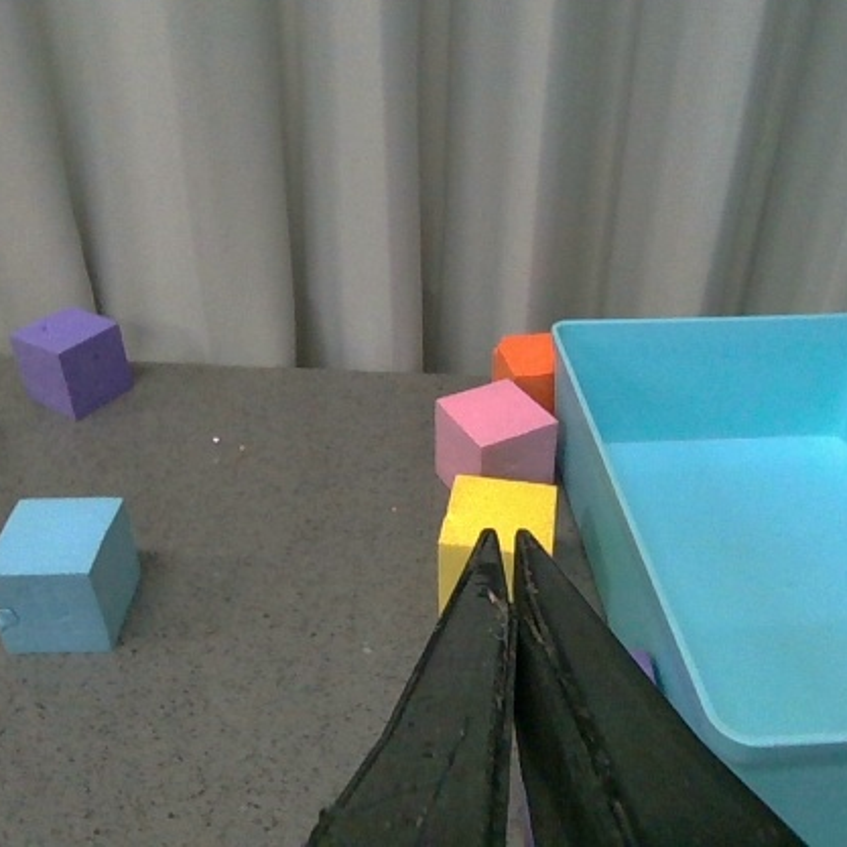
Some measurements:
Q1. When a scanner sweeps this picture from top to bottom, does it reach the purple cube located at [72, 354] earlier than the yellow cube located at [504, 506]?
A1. yes

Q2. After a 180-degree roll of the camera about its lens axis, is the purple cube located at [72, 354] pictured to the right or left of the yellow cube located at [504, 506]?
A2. right

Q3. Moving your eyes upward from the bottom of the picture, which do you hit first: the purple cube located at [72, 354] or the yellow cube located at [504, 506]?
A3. the yellow cube

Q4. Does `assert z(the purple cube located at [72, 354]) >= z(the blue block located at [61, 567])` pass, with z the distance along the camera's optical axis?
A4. yes

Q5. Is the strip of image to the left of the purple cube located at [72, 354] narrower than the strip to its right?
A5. yes

